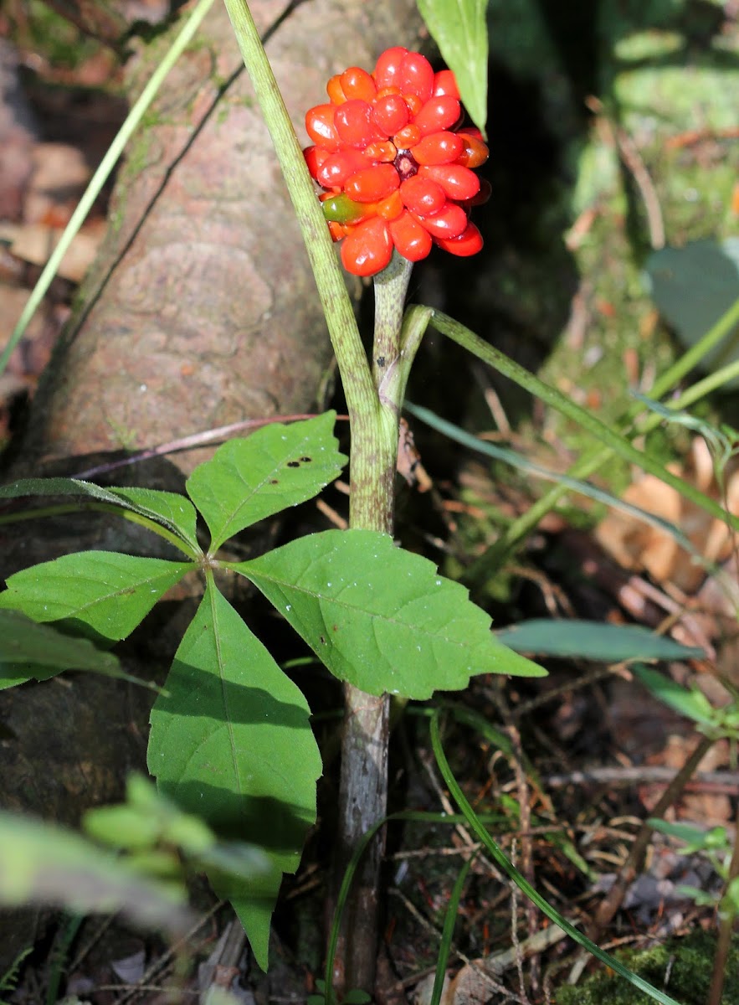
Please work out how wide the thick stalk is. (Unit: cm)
1.2 cm

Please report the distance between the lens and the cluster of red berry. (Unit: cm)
28.8 cm

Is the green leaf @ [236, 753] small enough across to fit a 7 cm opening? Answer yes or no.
yes

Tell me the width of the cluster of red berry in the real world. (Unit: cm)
4.9 cm

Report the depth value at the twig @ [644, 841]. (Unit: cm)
35.5 cm

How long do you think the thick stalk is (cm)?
19.6 cm

